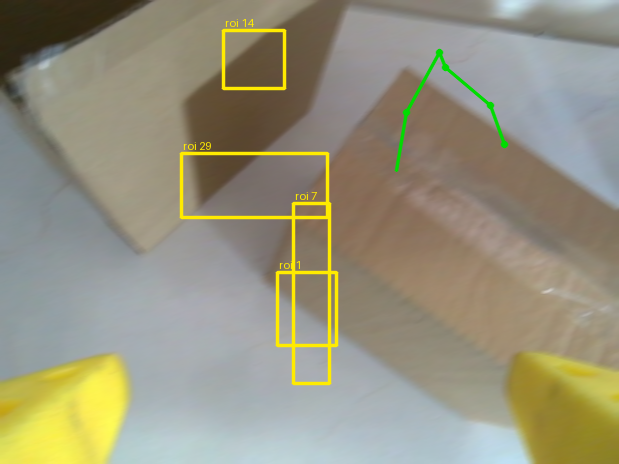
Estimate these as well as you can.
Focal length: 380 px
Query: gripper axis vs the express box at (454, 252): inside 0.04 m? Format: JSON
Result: {"result": false}
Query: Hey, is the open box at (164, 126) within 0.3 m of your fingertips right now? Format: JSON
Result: {"result": true}
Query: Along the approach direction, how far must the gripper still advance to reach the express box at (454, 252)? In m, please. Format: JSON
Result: {"result_m": 0.111}
